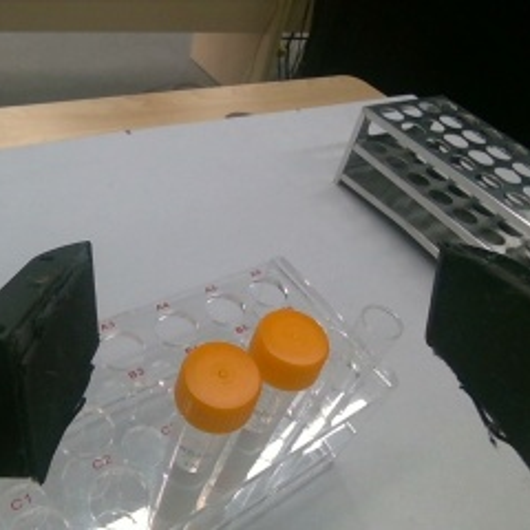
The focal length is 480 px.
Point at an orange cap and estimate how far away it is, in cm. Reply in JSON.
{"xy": [219, 374], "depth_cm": 11.8}
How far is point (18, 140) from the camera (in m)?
0.420
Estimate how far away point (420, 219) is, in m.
0.364
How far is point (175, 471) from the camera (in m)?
0.152
